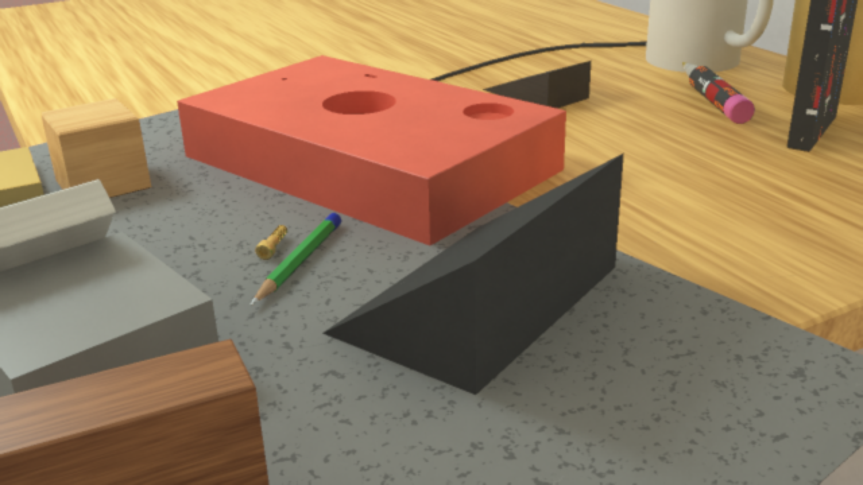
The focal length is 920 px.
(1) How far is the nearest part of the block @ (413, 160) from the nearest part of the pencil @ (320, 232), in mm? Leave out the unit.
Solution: 11
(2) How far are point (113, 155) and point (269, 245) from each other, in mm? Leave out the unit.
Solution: 132
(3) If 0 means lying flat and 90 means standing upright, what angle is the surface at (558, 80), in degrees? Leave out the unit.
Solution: 90
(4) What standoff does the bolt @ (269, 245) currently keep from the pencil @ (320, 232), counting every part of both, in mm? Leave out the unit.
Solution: 10
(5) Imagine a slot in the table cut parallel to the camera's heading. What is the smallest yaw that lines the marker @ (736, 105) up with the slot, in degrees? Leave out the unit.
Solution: 5
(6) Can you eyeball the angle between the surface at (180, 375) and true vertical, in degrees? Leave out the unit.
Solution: 90
